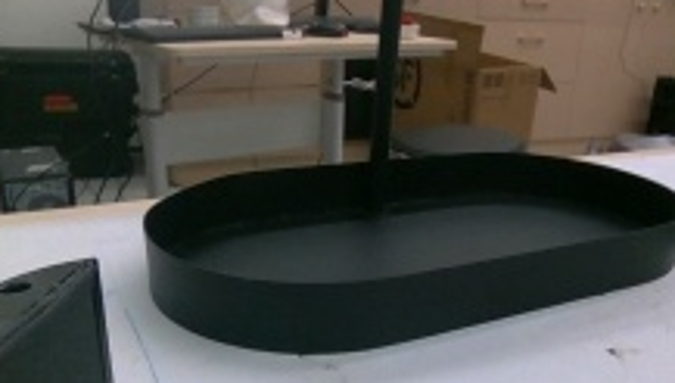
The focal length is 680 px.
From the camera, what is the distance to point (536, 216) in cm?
42.0

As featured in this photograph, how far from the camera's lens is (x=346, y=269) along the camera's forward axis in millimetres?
337

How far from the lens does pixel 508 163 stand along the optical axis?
0.456 metres

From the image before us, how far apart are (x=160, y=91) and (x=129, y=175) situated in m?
1.100

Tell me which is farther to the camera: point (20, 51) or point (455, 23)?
point (20, 51)

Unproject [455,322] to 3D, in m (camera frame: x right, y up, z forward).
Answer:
(0.049, -0.055, 0.277)

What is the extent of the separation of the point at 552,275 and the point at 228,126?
5.777 feet

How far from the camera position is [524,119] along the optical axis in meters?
2.436

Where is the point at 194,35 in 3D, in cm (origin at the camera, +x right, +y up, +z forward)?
(-31.7, 34.3, 155.3)

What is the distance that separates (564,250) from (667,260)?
0.265 ft

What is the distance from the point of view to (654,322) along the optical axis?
29.0 centimetres

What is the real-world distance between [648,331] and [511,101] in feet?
7.192

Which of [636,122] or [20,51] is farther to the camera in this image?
[636,122]

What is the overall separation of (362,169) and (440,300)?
0.504 ft

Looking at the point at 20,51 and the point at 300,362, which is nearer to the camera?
the point at 300,362

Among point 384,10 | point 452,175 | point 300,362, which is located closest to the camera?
point 300,362

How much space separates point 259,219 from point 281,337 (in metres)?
0.136

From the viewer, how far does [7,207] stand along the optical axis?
1553 millimetres

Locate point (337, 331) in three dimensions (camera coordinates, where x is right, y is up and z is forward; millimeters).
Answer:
(0, -54, 257)

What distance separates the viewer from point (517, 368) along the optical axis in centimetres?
25.1

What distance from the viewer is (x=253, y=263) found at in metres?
0.343

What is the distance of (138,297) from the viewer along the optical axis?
0.304 m

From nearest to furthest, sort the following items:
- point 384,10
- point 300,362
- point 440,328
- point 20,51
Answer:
1. point 300,362
2. point 440,328
3. point 384,10
4. point 20,51
